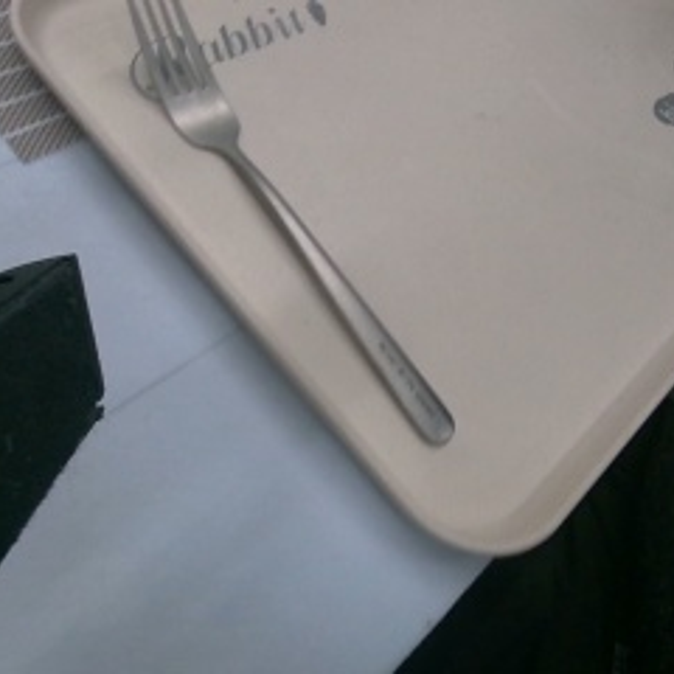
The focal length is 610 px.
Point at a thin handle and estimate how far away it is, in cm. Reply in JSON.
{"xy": [402, 380], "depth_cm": 20.4}
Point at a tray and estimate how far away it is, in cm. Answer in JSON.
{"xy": [529, 153], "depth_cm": 27.2}
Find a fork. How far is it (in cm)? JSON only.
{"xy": [200, 113], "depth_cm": 22.9}
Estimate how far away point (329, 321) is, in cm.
20.8
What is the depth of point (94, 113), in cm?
21.7
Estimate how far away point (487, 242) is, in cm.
24.2
